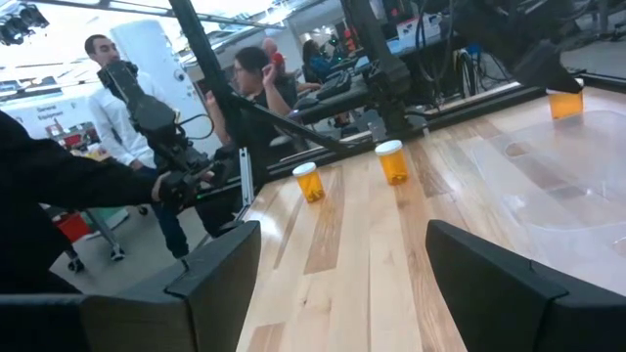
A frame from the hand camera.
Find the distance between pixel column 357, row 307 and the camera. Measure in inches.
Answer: 13 in.
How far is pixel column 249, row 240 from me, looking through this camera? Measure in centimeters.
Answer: 9 cm.
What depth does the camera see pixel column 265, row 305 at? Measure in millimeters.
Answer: 385 mm.
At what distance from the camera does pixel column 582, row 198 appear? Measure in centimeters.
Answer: 35 cm.
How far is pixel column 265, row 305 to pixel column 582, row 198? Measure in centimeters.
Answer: 38 cm.
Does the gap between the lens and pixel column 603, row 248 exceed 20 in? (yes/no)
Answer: No.
